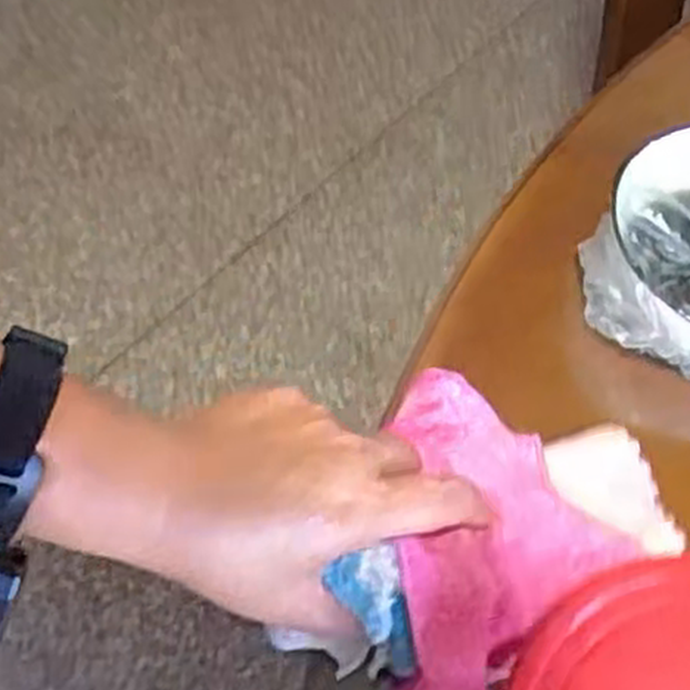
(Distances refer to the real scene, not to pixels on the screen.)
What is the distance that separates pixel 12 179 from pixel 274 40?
0.598 metres

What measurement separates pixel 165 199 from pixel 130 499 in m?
1.183

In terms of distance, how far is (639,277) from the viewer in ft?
1.544

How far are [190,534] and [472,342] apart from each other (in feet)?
0.705

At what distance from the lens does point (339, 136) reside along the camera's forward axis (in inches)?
58.89

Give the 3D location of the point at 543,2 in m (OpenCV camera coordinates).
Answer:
(0.324, -0.560, 1.591)

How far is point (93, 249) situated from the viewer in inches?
55.37

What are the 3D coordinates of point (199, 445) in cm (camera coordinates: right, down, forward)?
(-5.4, 3.6, 39.0)

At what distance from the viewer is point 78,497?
359 mm

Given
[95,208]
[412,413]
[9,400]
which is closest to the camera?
[9,400]

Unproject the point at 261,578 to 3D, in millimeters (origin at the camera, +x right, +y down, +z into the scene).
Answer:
(-30, 85, 394)

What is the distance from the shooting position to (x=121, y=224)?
1424mm

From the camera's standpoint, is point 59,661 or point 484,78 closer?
point 59,661

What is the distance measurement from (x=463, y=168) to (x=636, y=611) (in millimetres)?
1161

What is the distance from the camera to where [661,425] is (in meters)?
0.559

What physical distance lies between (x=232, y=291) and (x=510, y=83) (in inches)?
25.08

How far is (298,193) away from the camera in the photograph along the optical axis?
1.470m

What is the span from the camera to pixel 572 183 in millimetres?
576

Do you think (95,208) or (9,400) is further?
(95,208)

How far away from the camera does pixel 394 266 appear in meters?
1.504

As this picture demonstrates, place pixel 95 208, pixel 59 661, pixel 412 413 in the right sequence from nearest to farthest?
pixel 412 413 < pixel 59 661 < pixel 95 208

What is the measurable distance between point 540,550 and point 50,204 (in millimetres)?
1136

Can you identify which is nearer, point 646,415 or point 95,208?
point 646,415
